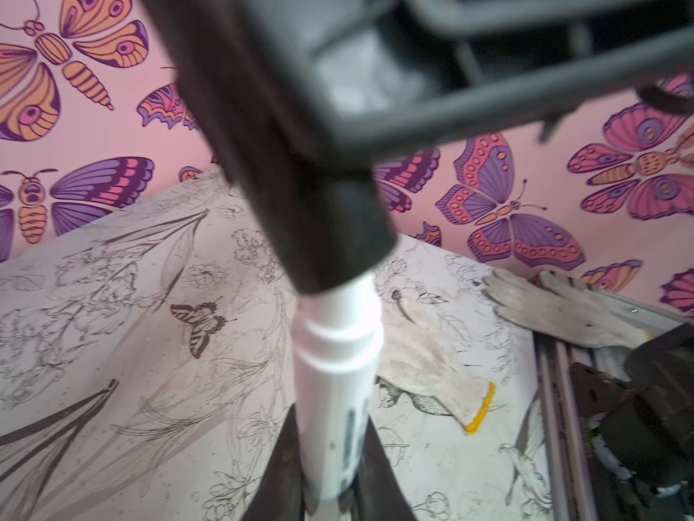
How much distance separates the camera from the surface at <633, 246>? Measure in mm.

About 511mm.

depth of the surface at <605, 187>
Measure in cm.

About 48.4cm.

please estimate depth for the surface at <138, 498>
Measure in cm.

About 23.2cm.

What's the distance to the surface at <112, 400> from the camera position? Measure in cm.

About 27.9cm.

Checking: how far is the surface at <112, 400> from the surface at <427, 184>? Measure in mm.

About 564mm.

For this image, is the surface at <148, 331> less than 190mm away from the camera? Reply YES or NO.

NO.

